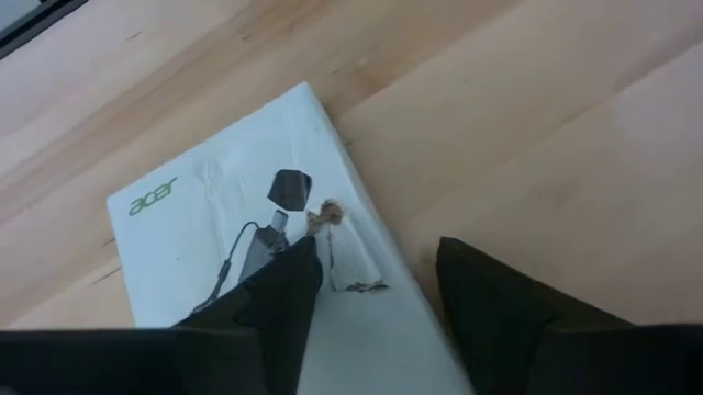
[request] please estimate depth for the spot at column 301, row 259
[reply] 0.087 m
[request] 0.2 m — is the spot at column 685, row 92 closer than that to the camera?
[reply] yes
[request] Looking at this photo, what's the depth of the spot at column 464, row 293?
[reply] 0.085 m
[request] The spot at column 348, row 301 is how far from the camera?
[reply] 0.098 m
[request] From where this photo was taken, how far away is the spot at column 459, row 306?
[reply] 0.088 m
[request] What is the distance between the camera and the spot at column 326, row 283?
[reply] 0.100 m
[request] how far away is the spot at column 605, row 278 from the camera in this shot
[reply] 0.081 m
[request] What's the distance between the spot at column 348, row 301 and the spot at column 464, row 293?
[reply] 0.031 m
